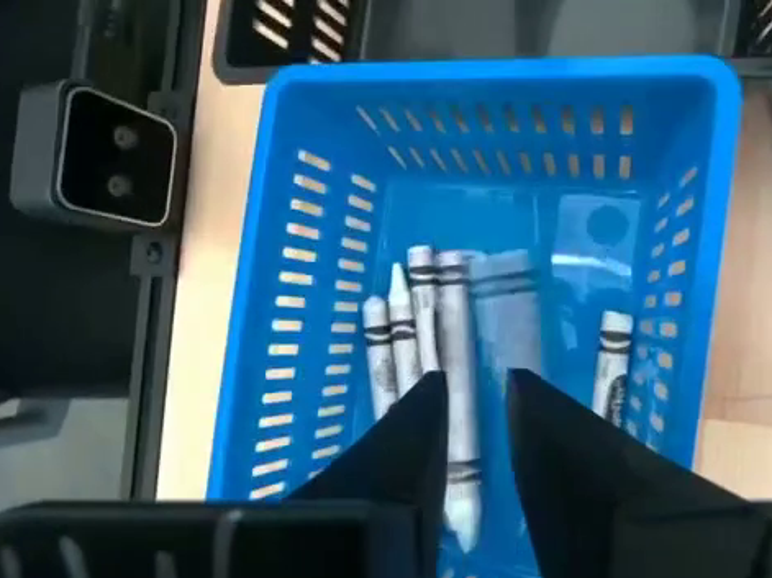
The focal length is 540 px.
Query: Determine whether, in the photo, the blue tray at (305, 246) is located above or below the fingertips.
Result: Above
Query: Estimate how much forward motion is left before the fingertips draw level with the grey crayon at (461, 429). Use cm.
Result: 4.4 cm
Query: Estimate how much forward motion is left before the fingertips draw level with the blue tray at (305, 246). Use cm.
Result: 5.5 cm
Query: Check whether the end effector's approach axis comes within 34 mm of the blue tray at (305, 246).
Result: No
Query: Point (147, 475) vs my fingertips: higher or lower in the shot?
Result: Lower
